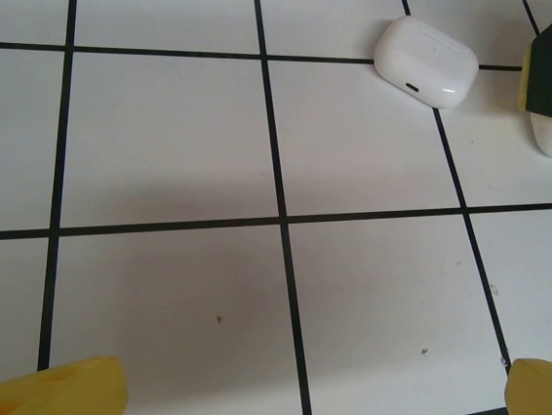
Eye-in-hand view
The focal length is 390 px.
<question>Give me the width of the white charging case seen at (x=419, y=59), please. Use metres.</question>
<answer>approximately 0.058 metres</answer>
